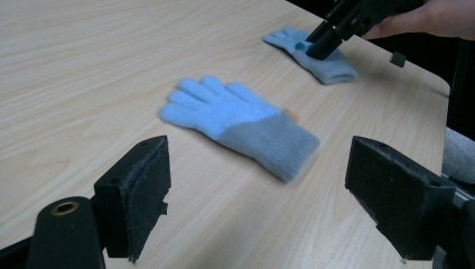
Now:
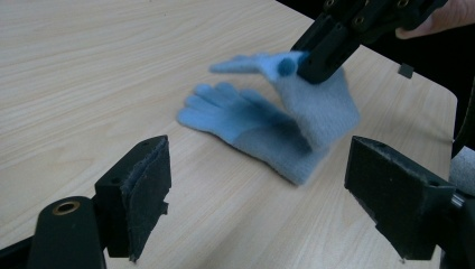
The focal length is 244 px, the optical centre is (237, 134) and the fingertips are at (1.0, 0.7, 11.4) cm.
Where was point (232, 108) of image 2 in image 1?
[218, 102]
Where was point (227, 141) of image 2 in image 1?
[213, 138]
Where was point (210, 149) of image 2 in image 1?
[194, 146]
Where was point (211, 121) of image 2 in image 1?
[195, 117]
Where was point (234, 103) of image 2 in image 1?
[220, 97]
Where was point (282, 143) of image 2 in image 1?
[270, 138]
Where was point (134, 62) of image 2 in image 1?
[115, 57]
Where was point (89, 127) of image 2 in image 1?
[64, 127]
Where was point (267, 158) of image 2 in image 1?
[254, 154]
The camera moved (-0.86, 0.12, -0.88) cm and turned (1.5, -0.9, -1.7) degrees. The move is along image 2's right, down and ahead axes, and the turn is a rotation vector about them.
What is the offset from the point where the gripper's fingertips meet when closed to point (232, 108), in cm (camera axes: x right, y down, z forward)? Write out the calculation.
Match in image 1: (218, 102)
Lens distortion: small
Without the rotation = (218, 102) rotated by (-1.5, 0.9, 1.7) degrees = (223, 108)
Parallax in x = 223 - 232 = -9 px, too small to triangulate
Depth: about 23.0 cm
Right of the camera = (x - centre x) * depth / focal length = (232 - 237) * 23.0 / 244 = -0.5 cm
Down from the camera = (y - centre y) * depth / focal length = (108 - 134) * 23.0 / 244 = -2.5 cm
Offset = (right, down, depth) - fingertips = (-0.5, -2.5, 23.0) - (1.0, 0.7, 11.4) = (-1.5, -3.2, 11.6) cm
Would the fingertips close on that exact spot? no
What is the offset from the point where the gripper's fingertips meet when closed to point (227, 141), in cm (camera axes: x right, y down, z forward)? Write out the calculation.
Match in image 1: (213, 138)
Lens distortion: small, but the shift is too small to rely on once the turn is undone
Depth: about 20.3 cm
Right of the camera = (x - centre x) * depth / focal length = (227 - 237) * 20.3 / 244 = -0.8 cm
Down from the camera = (y - centre y) * depth / focal length = (141 - 134) * 20.3 / 244 = 0.6 cm
Offset = (right, down, depth) - fingertips = (-0.8, 0.6, 20.3) - (1.0, 0.7, 11.4) = (-1.8, -0.1, 8.9) cm
Would the fingertips close on that exact spot? no
